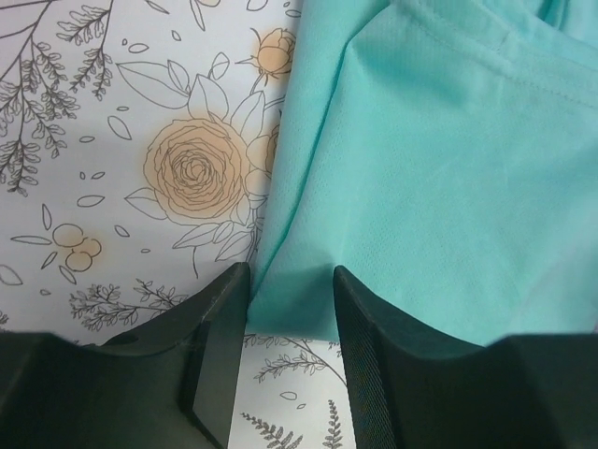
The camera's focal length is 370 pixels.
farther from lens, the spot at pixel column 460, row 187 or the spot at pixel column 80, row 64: spot at pixel column 460, row 187
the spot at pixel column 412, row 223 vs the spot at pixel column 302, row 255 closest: spot at pixel column 302, row 255
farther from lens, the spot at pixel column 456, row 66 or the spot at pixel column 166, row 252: spot at pixel column 456, row 66
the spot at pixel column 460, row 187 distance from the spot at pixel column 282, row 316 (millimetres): 113
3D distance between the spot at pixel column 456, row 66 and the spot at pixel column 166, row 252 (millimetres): 152
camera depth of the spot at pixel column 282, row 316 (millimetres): 159
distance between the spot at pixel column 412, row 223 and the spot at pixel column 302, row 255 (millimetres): 64
